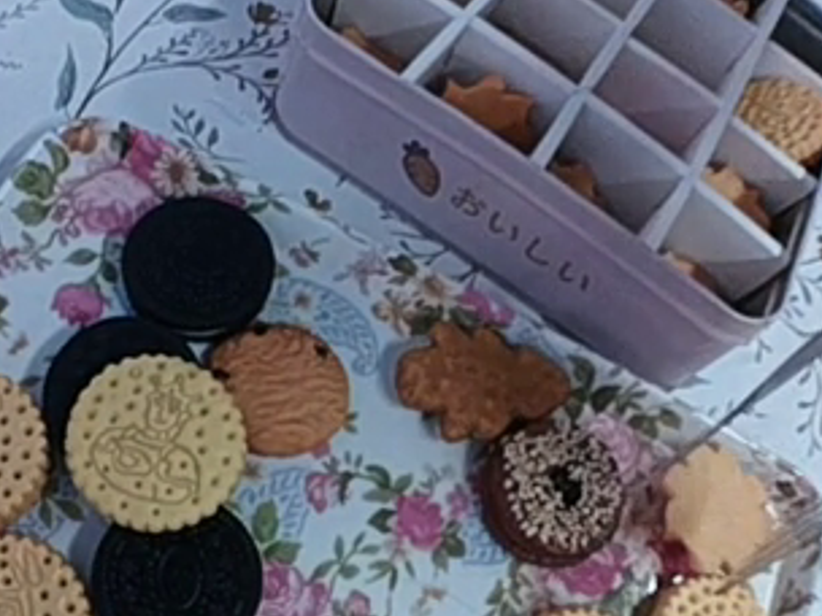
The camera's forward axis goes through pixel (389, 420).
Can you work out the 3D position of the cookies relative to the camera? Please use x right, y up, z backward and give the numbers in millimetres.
[-62, -5, -236]
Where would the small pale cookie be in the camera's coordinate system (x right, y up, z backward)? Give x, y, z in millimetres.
[105, -29, -286]
